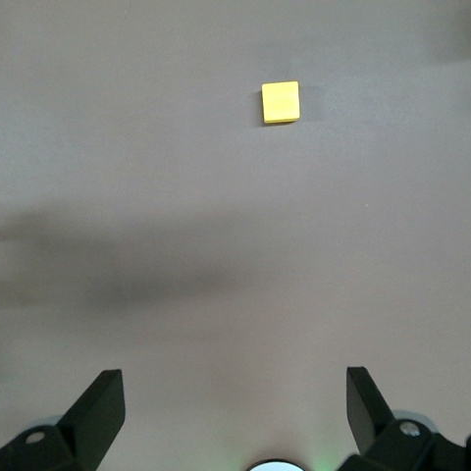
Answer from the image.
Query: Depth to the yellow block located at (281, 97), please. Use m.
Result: about 0.512 meters
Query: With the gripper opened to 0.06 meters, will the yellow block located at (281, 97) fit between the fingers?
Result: yep
